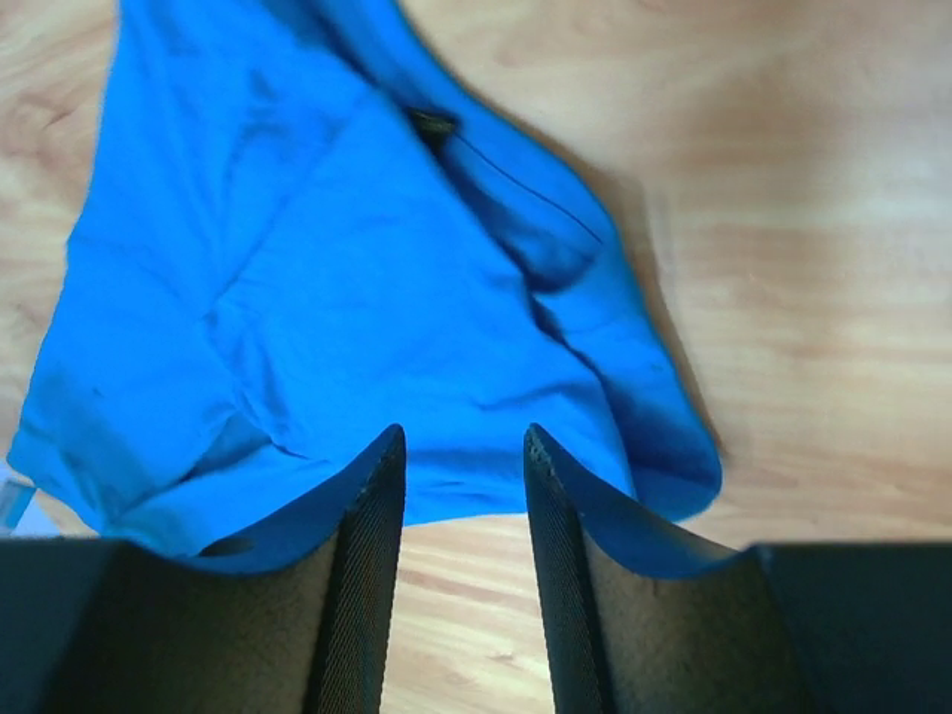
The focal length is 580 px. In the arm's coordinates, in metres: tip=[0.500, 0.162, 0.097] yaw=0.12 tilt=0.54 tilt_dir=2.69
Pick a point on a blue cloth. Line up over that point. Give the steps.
Blue cloth: pixel (292, 283)
Where the gripper would land: (549, 322)
Gap right in the picture ≈ -0.114 m
Gap up in the picture ≈ -0.010 m, ignoring height (the point only appears above the landing spot because of the viewpoint)
Picture right, in the arm's axes = (cos(yaw), sin(yaw)) = (cos(0.12), sin(0.12)) = (0.993, 0.120)
Picture up, in the arm's axes = (-sin(yaw), cos(yaw)) = (-0.120, 0.993)
Move = gap right · picture right + gap up · picture up = -0.114 · (0.993, 0.120) + (-0.010) · (-0.120, 0.993) = (-0.112, -0.024) m
Target = tip + move = (0.500, 0.162) + (-0.112, -0.024) = (0.388, 0.138) m
Length of the move = √((-0.112)² + (-0.024)²) = 0.115 m
Lined up before the move (within 0.02 m)? 0.115 ≥ 0.02, so no
